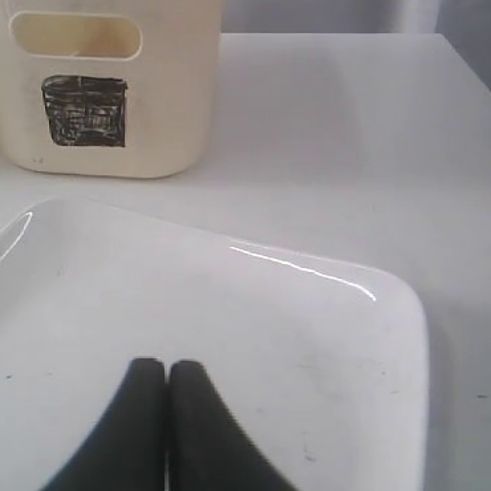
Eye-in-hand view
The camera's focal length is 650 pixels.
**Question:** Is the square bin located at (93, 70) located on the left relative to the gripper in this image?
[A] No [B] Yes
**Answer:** [B]

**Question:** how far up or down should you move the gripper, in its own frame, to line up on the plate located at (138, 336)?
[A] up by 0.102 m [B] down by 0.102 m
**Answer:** [B]

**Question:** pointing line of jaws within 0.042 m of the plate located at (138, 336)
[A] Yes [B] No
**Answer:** [B]

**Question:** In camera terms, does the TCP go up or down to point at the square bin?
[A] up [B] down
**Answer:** [A]

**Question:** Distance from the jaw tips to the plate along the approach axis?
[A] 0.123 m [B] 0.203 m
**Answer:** [B]

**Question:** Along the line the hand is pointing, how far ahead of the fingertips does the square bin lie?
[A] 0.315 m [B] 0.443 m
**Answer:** [A]

